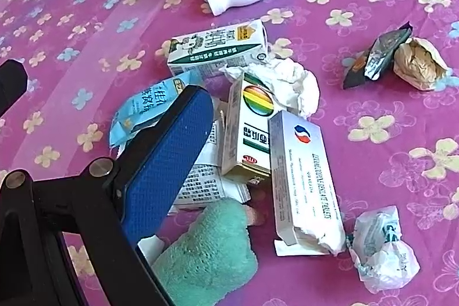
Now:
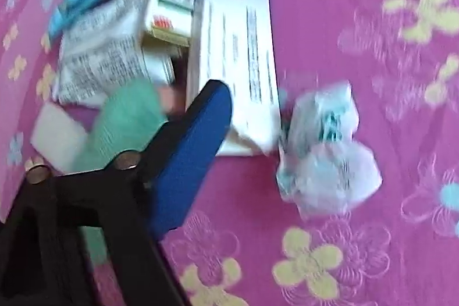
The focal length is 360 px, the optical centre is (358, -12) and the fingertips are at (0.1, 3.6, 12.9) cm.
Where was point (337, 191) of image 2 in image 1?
[398, 273]
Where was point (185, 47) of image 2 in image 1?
[265, 178]
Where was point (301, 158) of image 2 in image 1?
[369, 255]
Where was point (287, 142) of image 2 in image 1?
[353, 245]
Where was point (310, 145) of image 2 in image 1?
[378, 245]
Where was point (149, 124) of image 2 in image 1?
[245, 235]
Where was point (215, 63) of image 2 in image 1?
[299, 193]
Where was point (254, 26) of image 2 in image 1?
[319, 166]
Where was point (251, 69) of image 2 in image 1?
[321, 196]
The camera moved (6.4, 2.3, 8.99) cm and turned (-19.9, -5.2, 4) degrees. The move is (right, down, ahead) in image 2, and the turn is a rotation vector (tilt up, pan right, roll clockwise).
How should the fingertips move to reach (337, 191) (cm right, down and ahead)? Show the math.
In image 1: (398, 273)
Lens distortion: too large to triangulate
Depth ≈ 13.7 cm
Right of the camera ≈ -0.9 cm
Down from the camera ≈ 8.7 cm
From the fingertips = (right, down, depth) − fingertips = (-0.9, 8.7, 13.7) − (0.1, 3.6, 12.9) = (-1.0, 5.1, 0.8) cm
Between the fingers? no
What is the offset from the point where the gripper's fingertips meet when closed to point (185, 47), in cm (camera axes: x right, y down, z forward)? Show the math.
In image 1: (265, 178)
Lens distortion: noticeable, but triangulation still works here
With the camera's turn undone = (265, 178) rotated by (19.9, 5.2, -4) degrees = (315, 40)
Shift in x = 315 − 185 = 130 px
Pixels from centre = 315 − 358 = -43 px
Depth = (focal length × move right − pixels from centre × move ahead) ÷ shift = (360 × 6.4 − (-43) × 8.99) ÷ 130 = (2304 − (-386.57)) ÷ 130 = 2690.57 ÷ 130 = 20.7 cm
Right of the camera ≈ -11.0 cm
Down from the camera ≈ 3.7 cm
From the fingertips = (right, down, depth) − fingertips = (-11.0, 3.7, 20.7) − (0.1, 3.6, 12.9) = (-11.1, 0.1, 7.8) cm
Between the fingers? no
